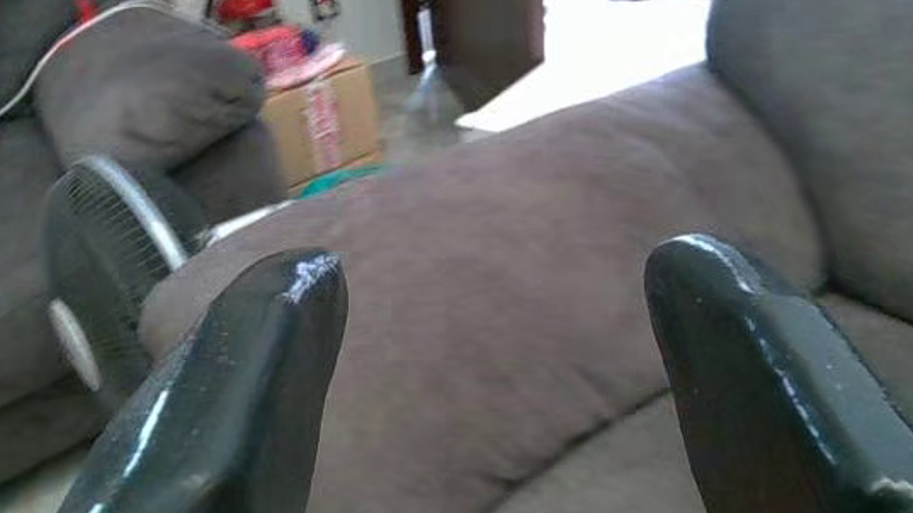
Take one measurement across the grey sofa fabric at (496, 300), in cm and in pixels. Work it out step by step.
True size ≈ 24.4 cm
Endpoints: (412, 168), (583, 435)
Apparent size = √((583 - 412)² + (435 - 168)²) = 317 px
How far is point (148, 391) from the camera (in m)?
0.064
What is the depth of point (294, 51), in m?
1.210
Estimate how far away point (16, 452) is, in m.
0.934
